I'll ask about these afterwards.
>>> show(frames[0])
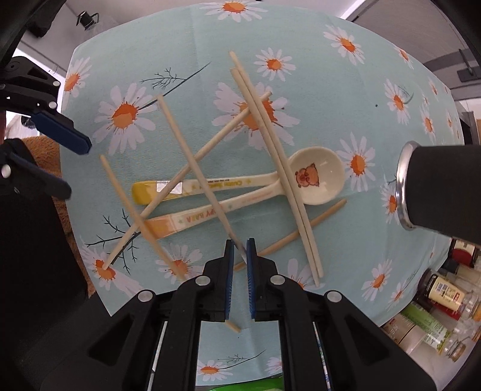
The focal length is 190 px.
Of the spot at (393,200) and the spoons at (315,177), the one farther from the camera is the spot at (393,200).
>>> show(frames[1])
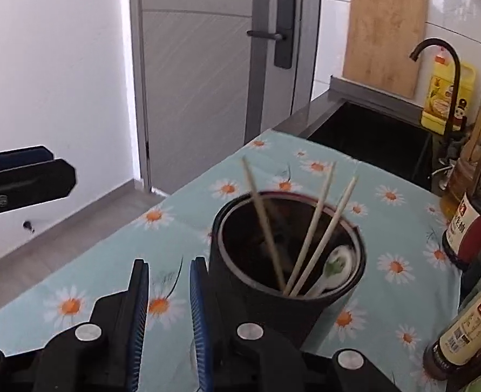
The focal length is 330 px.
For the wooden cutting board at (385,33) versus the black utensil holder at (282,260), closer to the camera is the black utensil holder.
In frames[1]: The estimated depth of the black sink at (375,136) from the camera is 100.0 cm.
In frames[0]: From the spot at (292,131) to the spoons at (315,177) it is 4.0 cm.
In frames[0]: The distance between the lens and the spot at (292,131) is 13.4 cm.
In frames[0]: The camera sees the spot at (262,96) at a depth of 12.8 cm.
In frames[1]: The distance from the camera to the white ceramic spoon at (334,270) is 23.8 cm.
